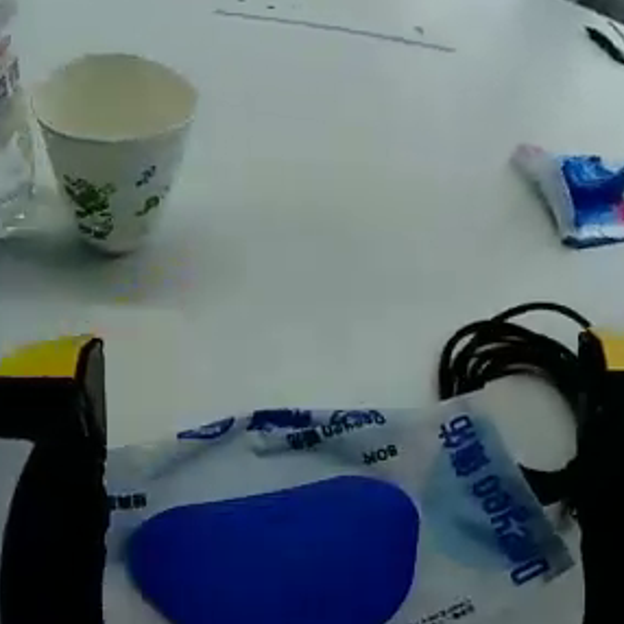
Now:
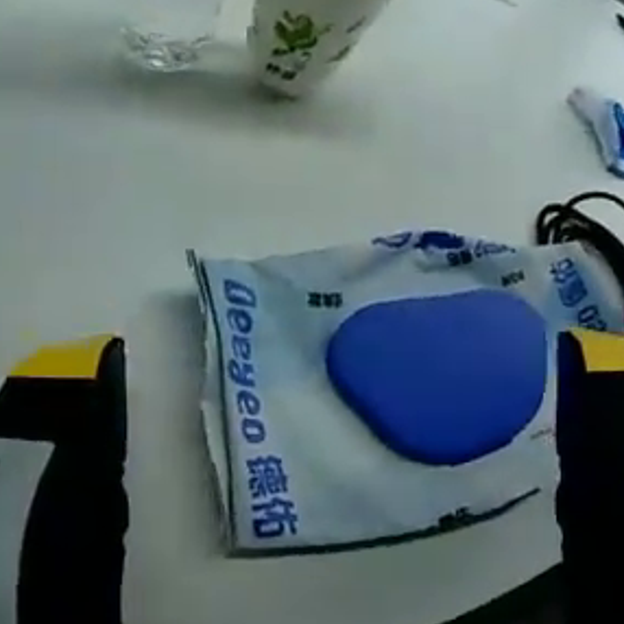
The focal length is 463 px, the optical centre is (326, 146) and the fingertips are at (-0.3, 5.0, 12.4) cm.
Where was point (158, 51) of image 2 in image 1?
out of view
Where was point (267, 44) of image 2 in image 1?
[70, 205]
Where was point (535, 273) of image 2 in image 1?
[414, 443]
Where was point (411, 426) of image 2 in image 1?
out of view
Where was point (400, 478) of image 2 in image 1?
out of view
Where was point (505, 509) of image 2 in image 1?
out of view
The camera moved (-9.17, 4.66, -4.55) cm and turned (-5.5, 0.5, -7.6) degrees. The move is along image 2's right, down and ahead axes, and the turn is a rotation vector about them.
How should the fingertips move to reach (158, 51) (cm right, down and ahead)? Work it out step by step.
Match in image 1: out of view, so can't triangulate
Depth by eye ≈ 22.7 cm
Right of the camera ≈ -8.8 cm
Down from the camera ≈ -5.0 cm
From the fingertips = (right, down, depth) − fingertips = (-8.8, -5.0, 22.7) − (-0.3, 5.0, 12.4) = (-8.5, -10.0, 10.3) cm
Between the fingers? no
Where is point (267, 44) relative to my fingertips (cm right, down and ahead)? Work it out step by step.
Match in image 1: (70, 205)
Lens distortion: too large to triangulate
Depth by eye ≈ 23.7 cm
Right of the camera = (x − centre x) × depth ÷ focal length = (267 − 326) × 23.7 ÷ 463 = -3.0 cm
Down from the camera = (y − centre y) × depth ÷ focal length = (44 − 146) × 23.7 ÷ 463 = -5.2 cm
From the fingertips = (right, down, depth) − fingertips = (-3.0, -5.2, 23.7) − (-0.3, 5.0, 12.4) = (-2.7, -10.2, 11.3) cm
Between the fingers? no
